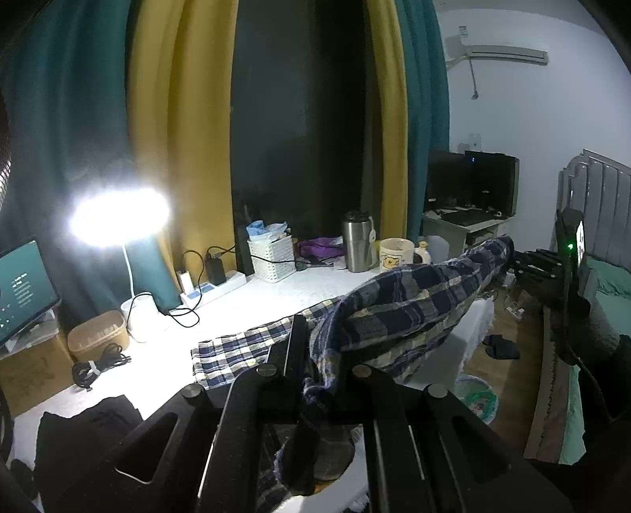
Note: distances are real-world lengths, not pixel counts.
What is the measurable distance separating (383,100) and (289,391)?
101.9 cm

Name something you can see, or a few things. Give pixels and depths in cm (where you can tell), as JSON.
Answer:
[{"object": "white table", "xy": [165, 356], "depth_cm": 38.9}, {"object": "white basket", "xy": [271, 256], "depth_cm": 63.6}, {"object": "pants", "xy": [402, 312], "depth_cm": 12.8}, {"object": "bed", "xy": [604, 284]}, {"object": "power strip", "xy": [213, 288], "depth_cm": 60.6}, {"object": "lit lamp", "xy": [121, 217], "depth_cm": 35.3}]

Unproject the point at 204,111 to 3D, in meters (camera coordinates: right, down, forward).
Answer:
(-0.261, -0.344, 0.455)

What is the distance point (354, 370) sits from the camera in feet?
0.272

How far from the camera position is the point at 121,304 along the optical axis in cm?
44.3

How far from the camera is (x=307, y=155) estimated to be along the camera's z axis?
2.659ft

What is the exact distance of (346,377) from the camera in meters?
0.082

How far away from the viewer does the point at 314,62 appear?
2.344 feet

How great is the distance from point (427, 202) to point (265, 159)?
3.405ft

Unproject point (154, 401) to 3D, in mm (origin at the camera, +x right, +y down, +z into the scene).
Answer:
(-267, 239, 282)

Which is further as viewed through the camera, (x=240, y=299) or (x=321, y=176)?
(x=321, y=176)

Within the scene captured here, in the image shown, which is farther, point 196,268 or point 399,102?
point 399,102

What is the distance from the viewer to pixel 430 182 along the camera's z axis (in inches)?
50.87

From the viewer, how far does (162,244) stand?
46.9 cm

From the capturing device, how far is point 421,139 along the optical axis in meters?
0.941

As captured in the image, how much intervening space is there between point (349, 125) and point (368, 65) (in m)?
0.310

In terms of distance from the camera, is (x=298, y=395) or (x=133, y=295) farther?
(x=133, y=295)

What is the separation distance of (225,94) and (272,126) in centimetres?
25.4
